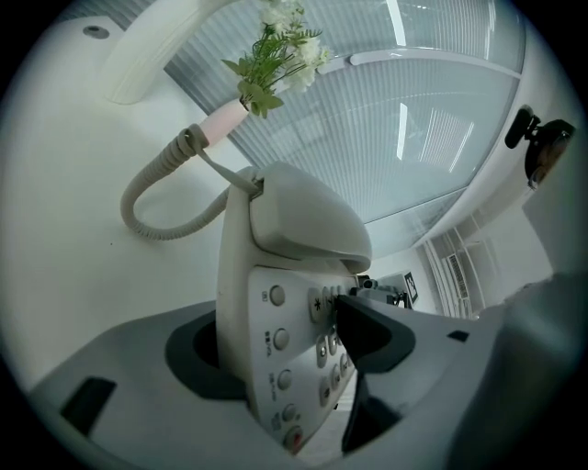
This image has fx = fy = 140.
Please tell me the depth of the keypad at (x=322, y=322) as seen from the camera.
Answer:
Seen from the camera, the keypad at (x=322, y=322) lies at a depth of 7.7 cm.
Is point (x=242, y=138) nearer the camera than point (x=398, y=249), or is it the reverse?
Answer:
Measured from the camera, the closer of point (x=242, y=138) and point (x=398, y=249) is point (x=242, y=138).
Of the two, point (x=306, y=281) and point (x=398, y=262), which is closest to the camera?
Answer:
For point (x=306, y=281) versus point (x=398, y=262), closer to the camera is point (x=306, y=281).
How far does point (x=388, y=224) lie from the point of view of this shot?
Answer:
In this image, the depth of point (x=388, y=224) is roughly 115.2 cm.
